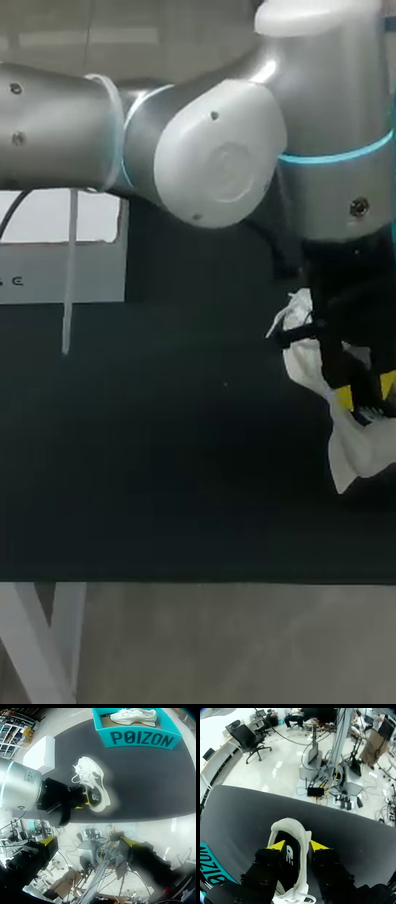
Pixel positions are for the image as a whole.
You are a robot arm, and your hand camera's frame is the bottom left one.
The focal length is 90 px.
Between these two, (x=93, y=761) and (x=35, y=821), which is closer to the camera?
(x=93, y=761)

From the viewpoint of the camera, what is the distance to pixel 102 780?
0.42m

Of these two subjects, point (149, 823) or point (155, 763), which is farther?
point (149, 823)

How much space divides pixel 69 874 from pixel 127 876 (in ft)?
4.33

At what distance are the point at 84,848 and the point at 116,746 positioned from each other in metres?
1.17

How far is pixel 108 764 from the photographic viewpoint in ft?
1.32

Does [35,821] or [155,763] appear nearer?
[155,763]

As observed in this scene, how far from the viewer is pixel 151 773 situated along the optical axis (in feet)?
1.13

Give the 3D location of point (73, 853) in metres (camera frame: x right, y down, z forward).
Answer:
(-0.496, 0.987, 1.555)

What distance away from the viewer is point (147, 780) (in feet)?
1.17

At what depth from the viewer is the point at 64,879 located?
52.59 inches

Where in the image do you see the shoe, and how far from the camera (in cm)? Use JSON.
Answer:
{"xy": [92, 787], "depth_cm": 33.5}

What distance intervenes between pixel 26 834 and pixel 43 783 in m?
2.48

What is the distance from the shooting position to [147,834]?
3.514ft

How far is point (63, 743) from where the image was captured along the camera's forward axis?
45.9 centimetres

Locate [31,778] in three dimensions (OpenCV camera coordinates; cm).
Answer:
(-12.0, -5.2, 11.8)

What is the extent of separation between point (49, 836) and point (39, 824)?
36.4 cm

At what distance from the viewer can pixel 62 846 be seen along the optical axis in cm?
162.9
